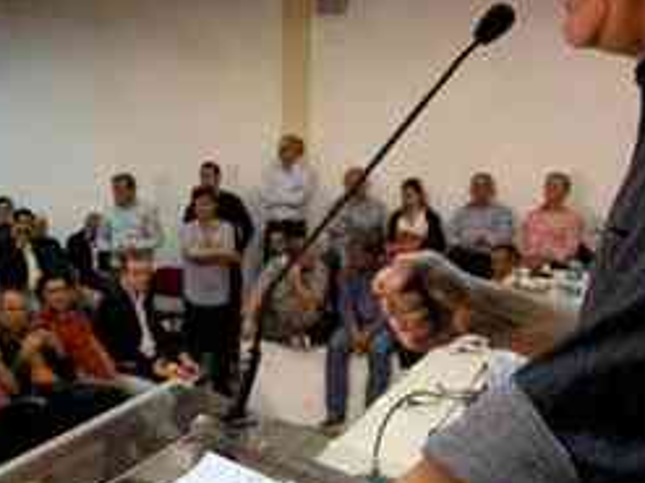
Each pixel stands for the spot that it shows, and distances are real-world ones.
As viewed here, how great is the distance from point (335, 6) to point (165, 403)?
7.74m

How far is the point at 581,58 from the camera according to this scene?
8.19 m

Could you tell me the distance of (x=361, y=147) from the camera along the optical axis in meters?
8.74

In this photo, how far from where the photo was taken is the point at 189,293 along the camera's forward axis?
7.54 meters

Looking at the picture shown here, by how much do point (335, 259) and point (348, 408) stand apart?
3.54 feet

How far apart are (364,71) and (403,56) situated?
36cm

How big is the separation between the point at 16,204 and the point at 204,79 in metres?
2.55

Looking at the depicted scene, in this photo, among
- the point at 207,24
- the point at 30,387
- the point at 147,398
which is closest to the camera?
the point at 147,398

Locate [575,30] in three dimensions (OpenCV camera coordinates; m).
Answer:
(0.19, -0.17, 0.80)

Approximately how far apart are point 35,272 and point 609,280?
24.4ft

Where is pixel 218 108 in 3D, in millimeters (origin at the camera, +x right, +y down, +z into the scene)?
(-981, -1242, 9160)

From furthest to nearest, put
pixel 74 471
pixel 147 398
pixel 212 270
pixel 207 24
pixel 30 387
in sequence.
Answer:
pixel 207 24 → pixel 212 270 → pixel 30 387 → pixel 147 398 → pixel 74 471

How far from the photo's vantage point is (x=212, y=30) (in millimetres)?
9106

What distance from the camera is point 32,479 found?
1.02 metres

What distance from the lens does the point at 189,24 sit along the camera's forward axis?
9165 millimetres

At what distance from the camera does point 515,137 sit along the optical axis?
836cm

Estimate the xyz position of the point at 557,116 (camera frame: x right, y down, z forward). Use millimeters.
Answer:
(1847, -1010, 8254)

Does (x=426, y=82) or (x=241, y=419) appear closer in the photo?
(x=241, y=419)

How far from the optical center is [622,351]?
1.88ft

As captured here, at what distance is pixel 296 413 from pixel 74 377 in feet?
4.39

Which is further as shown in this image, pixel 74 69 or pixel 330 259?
pixel 74 69

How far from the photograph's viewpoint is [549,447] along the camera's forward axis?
0.58 m

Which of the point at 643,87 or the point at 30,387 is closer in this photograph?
the point at 643,87
